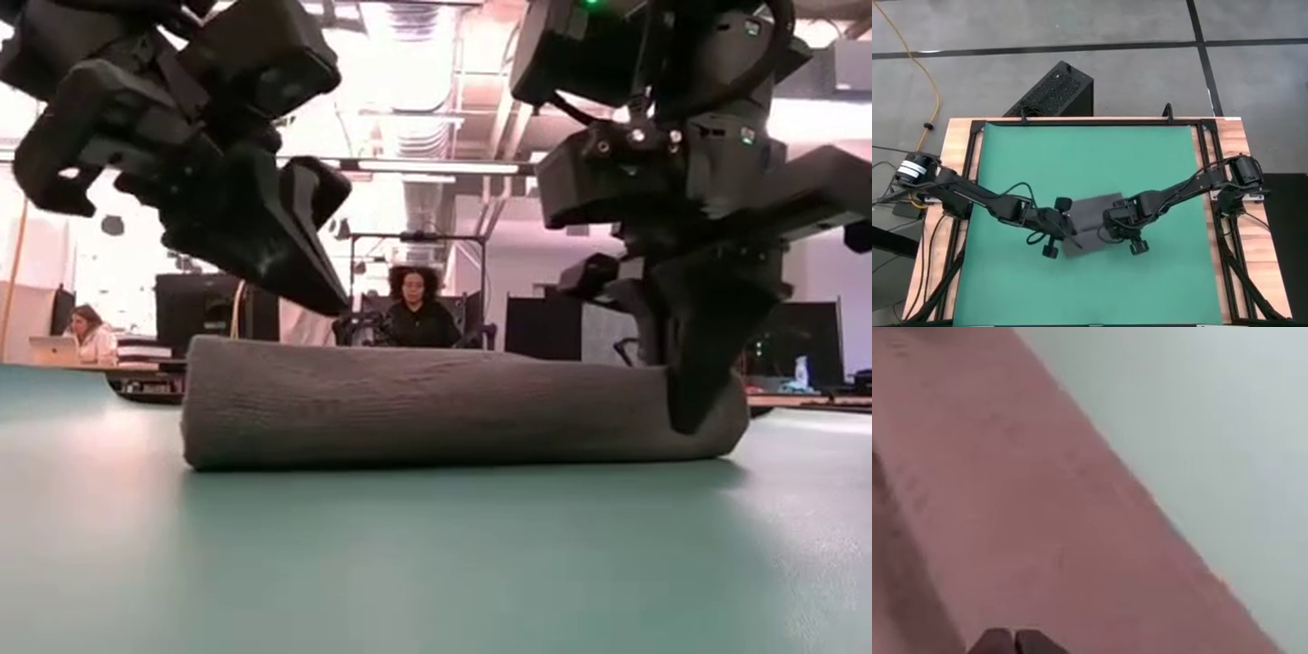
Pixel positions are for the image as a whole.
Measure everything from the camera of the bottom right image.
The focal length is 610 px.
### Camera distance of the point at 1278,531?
20.2cm

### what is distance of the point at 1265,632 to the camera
18.6cm

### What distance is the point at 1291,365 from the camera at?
23.4cm

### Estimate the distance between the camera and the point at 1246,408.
22.5cm

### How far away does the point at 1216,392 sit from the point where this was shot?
22.8cm

